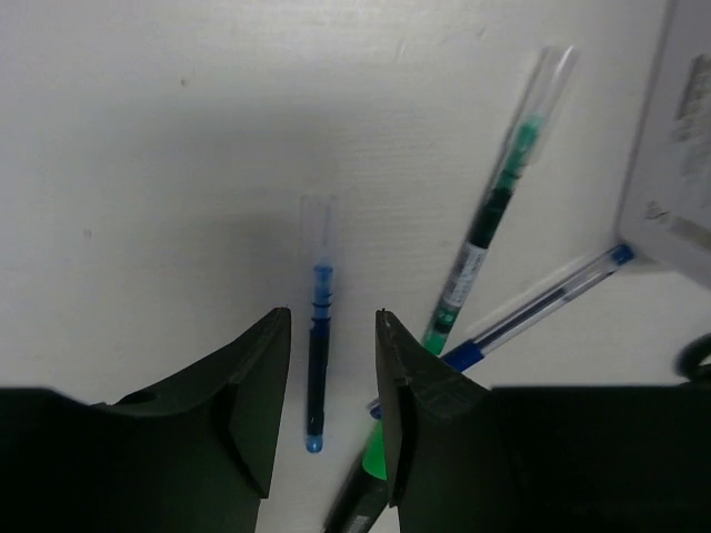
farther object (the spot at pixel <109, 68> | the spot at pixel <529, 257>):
the spot at pixel <529, 257>
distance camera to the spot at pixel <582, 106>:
18 cm
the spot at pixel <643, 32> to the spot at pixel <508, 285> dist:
11 cm
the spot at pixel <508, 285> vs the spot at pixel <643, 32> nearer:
the spot at pixel <643, 32>
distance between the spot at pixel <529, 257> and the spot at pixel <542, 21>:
10 cm
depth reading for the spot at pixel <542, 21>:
16 cm
